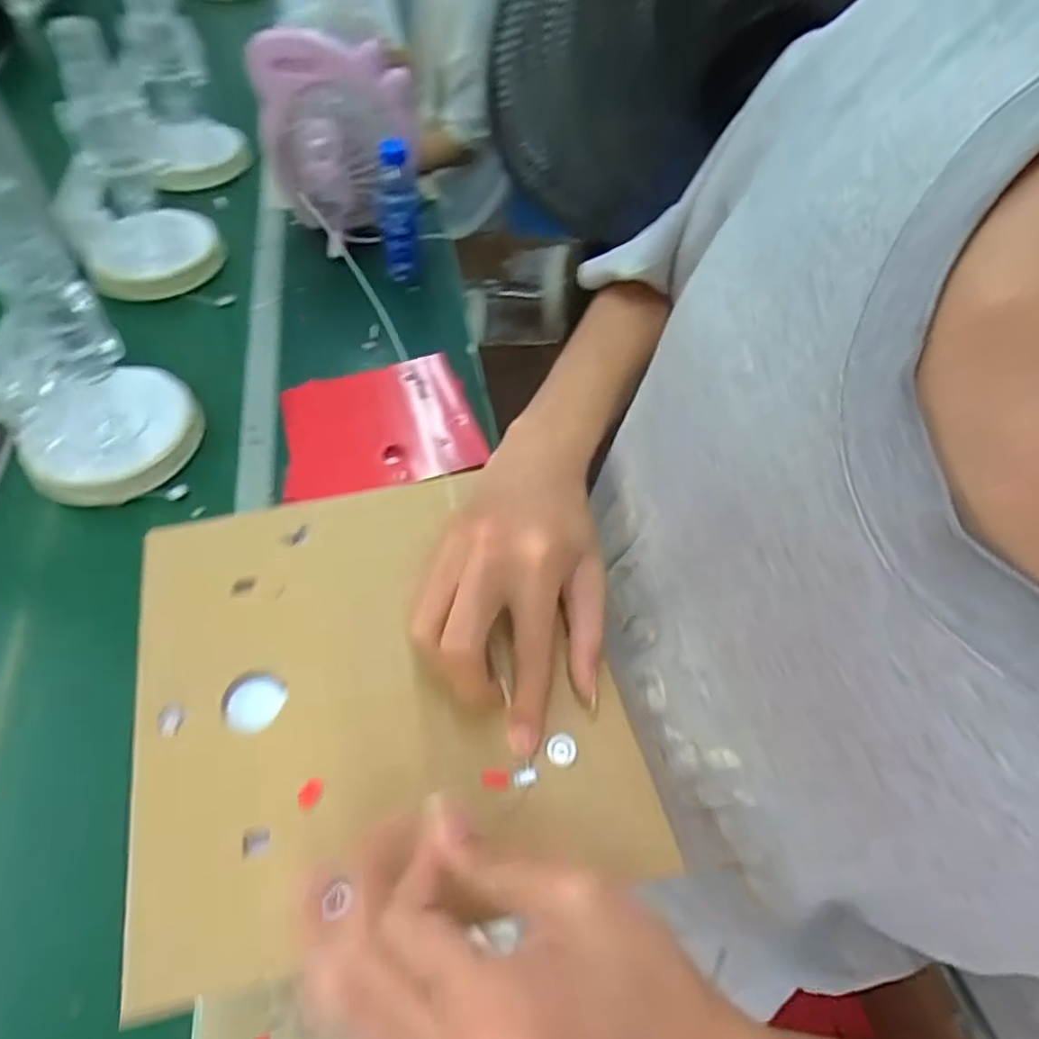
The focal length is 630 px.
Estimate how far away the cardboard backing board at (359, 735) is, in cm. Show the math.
Endpoints: (121, 1014), (683, 858)
Physical span ≈ 28.0 cm
Span in the image = sqrt((683 - 121)^2 + (1014 - 858)^2) = 583 px
Depth = focal length * physical span / span in the image = 630 * 28.0 / 583 = 30.3 cm
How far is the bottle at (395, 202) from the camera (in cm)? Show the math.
Endpoints: (398, 137), (398, 282)
Physical span ≈ 22.7 cm
Span in the image = 282 - 137 = 145 px
Depth = focal length * physical span / span in the image = 630 * 22.7 / 145 = 98.6 cm
